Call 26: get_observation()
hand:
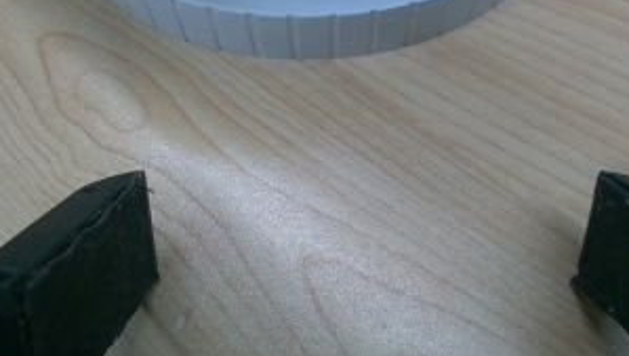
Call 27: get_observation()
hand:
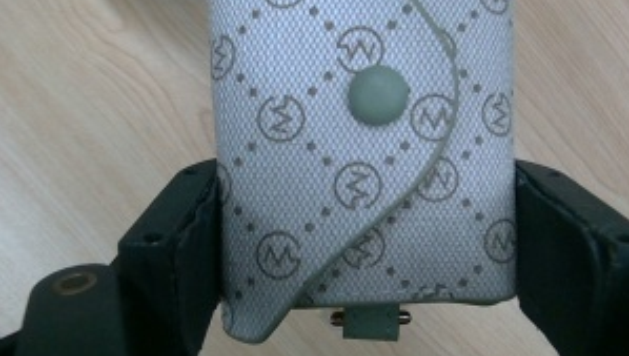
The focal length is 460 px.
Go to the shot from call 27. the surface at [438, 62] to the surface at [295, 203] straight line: 3 centimetres
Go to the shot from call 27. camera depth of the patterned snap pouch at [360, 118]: 8 centimetres
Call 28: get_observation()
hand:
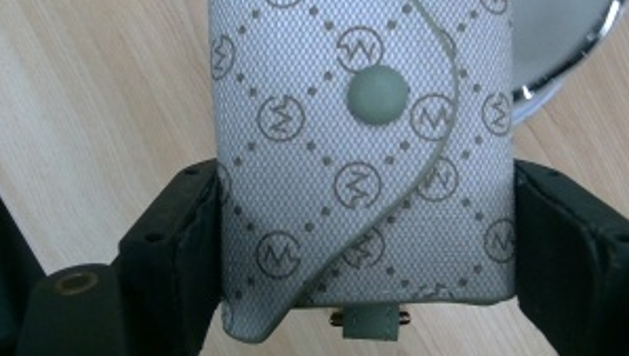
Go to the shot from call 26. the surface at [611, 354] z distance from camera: 9 centimetres
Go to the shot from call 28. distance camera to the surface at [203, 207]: 8 centimetres
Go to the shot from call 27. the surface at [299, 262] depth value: 8 centimetres
